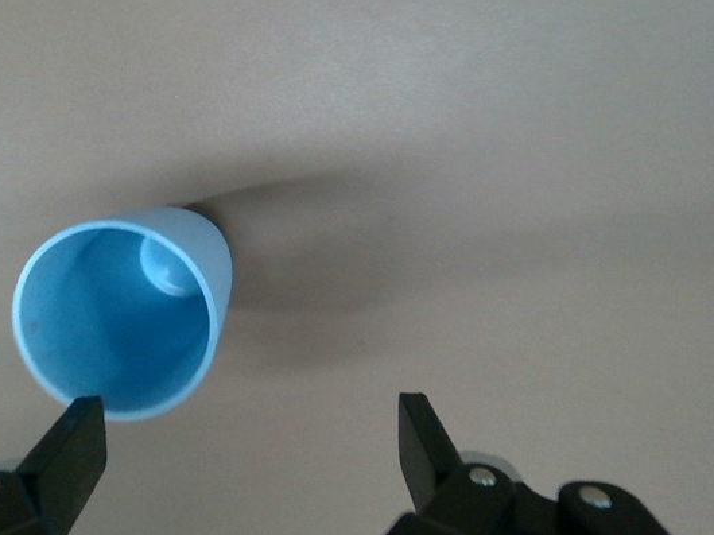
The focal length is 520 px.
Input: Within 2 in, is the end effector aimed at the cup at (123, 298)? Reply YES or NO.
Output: NO
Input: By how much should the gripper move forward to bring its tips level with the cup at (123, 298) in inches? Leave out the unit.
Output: 4.6
